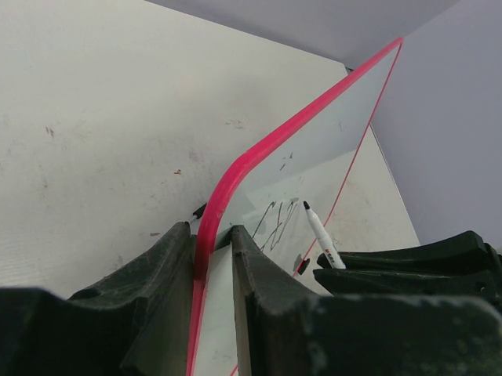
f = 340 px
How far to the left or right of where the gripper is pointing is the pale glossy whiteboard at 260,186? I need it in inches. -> 0.9in to the right or so.
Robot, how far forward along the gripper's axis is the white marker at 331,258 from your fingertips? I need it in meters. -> I'd say 0.057m.
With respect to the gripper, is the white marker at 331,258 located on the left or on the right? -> I'd say right.
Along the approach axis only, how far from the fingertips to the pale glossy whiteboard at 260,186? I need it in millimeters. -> I'd say 18mm.
